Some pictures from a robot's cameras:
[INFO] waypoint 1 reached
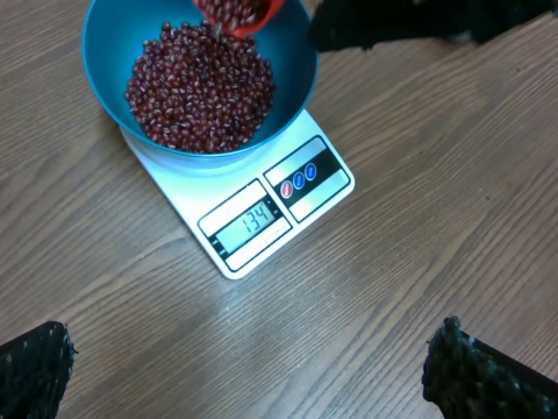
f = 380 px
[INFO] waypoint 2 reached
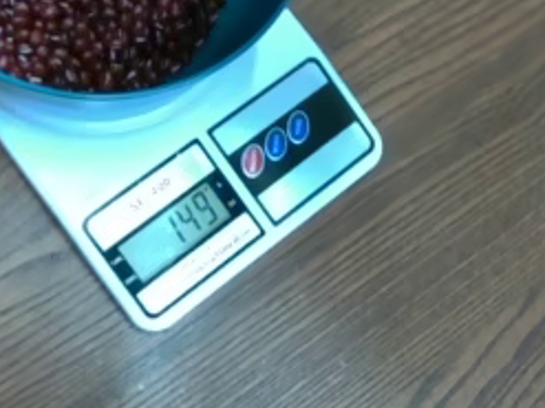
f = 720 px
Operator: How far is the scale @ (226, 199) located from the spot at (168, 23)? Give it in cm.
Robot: 8.5 cm
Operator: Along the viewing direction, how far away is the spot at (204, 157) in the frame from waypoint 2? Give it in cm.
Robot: 33.5 cm
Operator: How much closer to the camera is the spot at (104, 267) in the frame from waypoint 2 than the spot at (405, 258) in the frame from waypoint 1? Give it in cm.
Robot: 5.6 cm
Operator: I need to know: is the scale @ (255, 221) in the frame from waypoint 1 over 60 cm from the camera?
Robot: No
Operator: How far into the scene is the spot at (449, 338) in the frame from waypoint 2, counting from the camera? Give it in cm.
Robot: 36.9 cm
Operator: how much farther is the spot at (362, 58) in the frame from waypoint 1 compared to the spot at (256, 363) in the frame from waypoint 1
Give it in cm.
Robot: 8.2 cm
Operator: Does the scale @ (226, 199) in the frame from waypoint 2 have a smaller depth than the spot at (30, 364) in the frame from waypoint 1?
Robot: No
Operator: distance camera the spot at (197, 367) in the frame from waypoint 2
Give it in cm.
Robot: 33.6 cm
